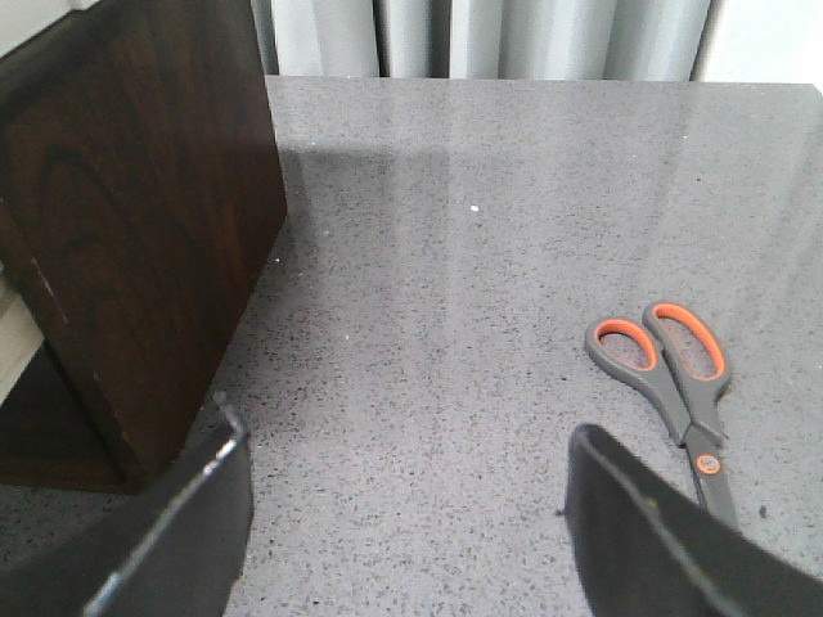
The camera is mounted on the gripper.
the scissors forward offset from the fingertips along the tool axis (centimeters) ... 21
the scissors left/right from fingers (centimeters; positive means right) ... +15
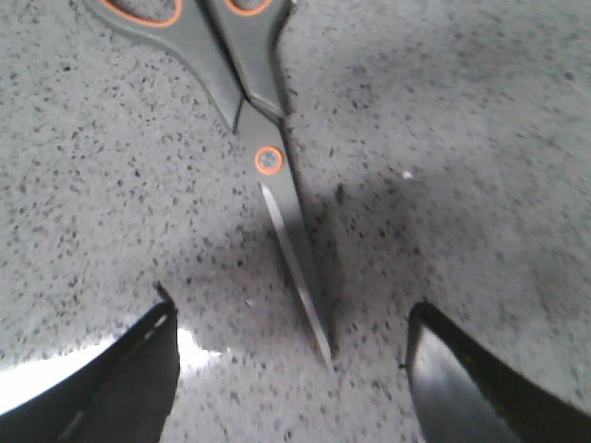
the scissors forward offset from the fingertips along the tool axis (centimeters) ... 9
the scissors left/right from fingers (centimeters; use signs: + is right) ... -3
